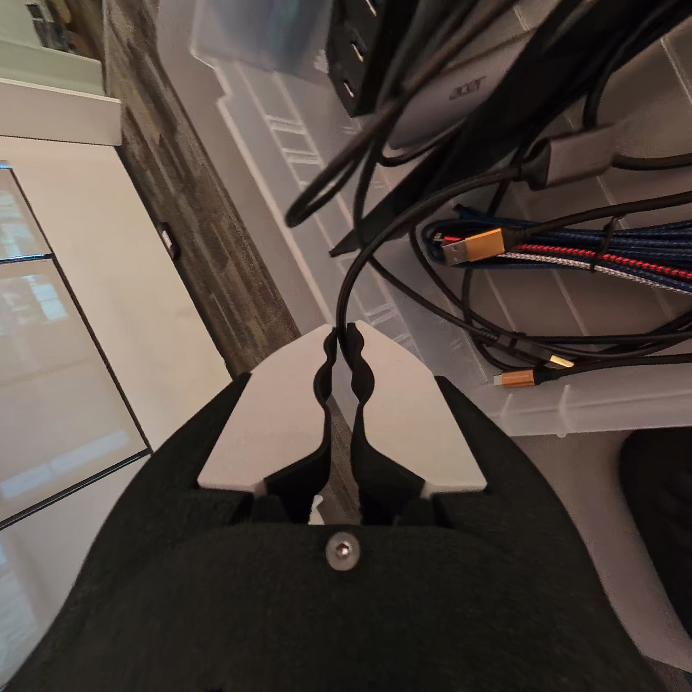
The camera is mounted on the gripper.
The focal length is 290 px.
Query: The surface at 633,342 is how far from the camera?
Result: ~15 cm
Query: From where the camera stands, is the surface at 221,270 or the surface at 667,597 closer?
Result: the surface at 667,597
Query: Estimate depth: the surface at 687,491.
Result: ~16 cm
